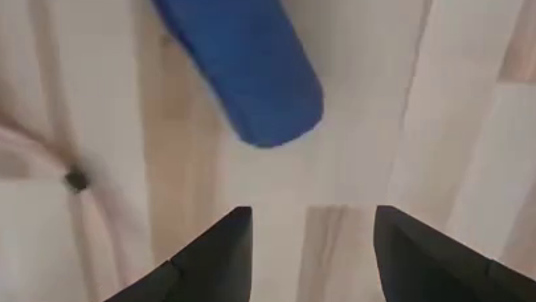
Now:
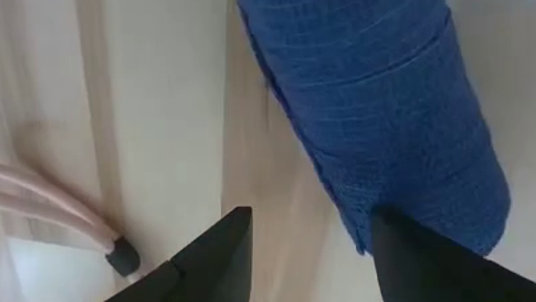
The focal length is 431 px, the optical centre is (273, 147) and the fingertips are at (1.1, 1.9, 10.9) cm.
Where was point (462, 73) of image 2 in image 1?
[291, 28]
